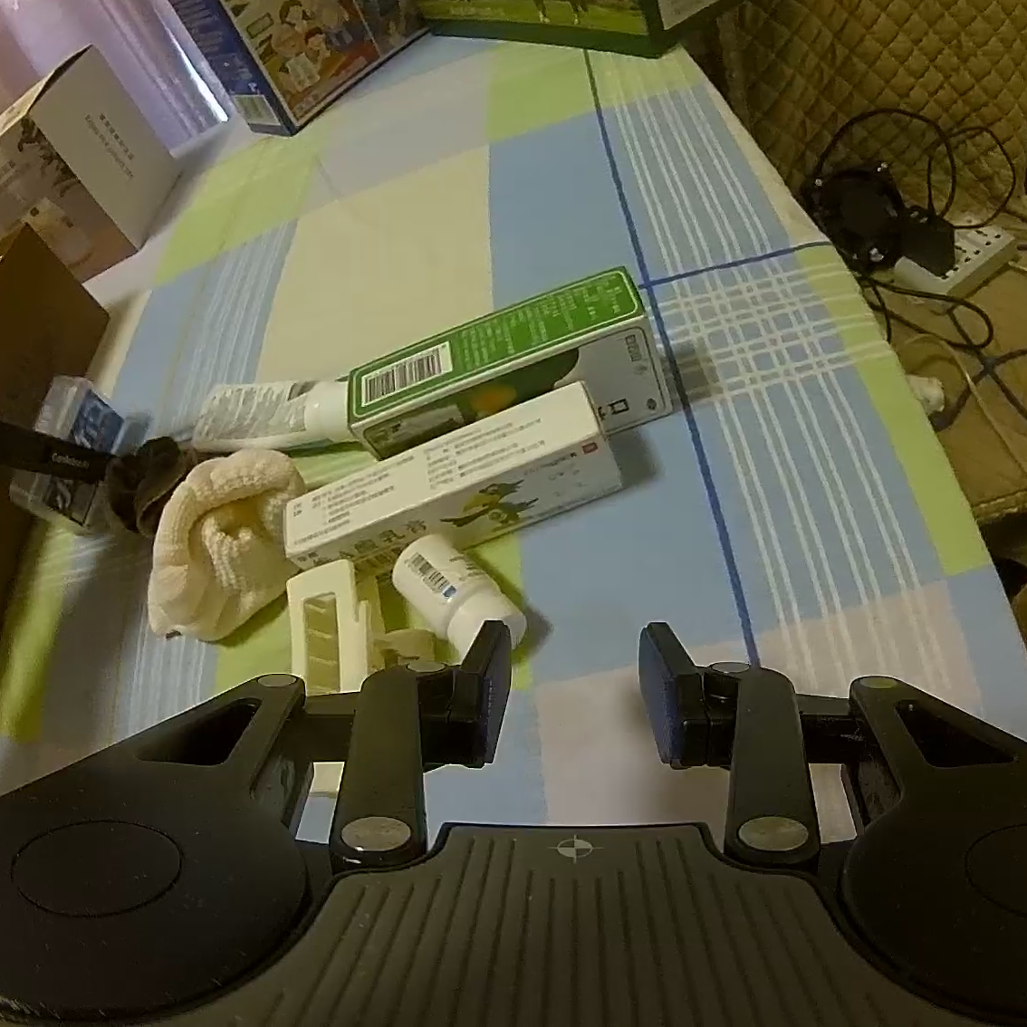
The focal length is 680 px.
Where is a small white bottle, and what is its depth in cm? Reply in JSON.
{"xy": [436, 579], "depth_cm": 23.0}
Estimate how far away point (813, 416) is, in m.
0.255
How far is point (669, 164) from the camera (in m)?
0.353
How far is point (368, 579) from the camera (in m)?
0.252
